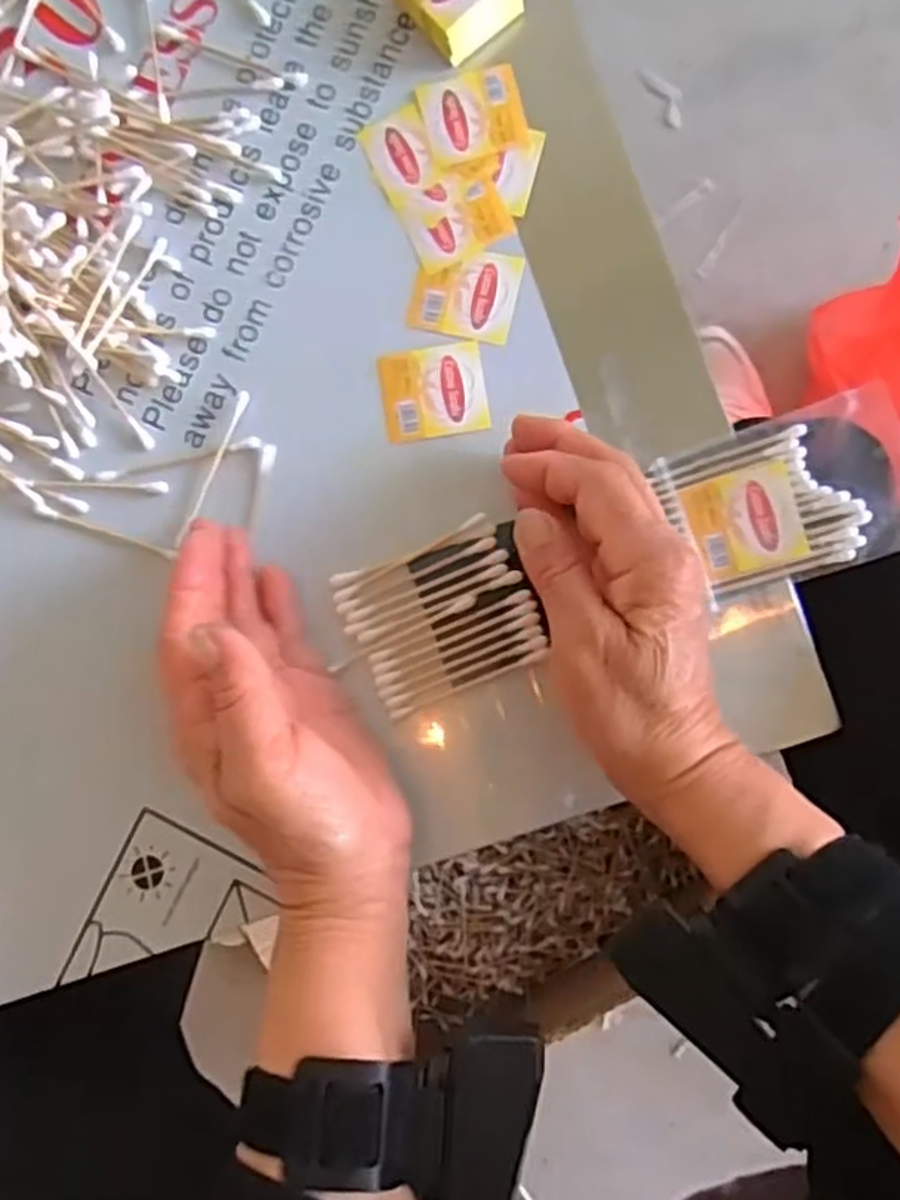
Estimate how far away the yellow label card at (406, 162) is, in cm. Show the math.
Edges: (384, 117), (422, 193)
Real size: about 3.7 cm
Apparent size = sqrt((422 - 384)^2 + (193 - 117)^2) = 85 px
Focal length: about 870 px
Depth = focal length * real size / apparent size = 870 * 3.7 / 85 = 37.9 cm
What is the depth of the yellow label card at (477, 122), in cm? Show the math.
Edges: (422, 130), (522, 102)
Real size: about 4.5 cm
Apparent size = sqrt((522 - 422)^2 + (130 - 102)^2) = 104 px
Depth = focal length * real size / apparent size = 870 * 4.5 / 104 = 37.6 cm
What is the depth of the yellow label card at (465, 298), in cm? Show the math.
Edges: (409, 299), (517, 298)
Real size: about 4.7 cm
Apparent size = sqrt((517 - 409)^2 + (299 - 298)^2) = 108 px
Depth = focal length * real size / apparent size = 870 * 4.7 / 108 = 37.9 cm
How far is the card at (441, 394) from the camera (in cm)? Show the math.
Edges: (381, 402), (485, 383)
Real size: about 4.6 cm
Apparent size = sqrt((485 - 381)^2 + (402 - 383)^2) = 106 px
Depth = focal length * real size / apparent size = 870 * 4.6 / 106 = 37.8 cm
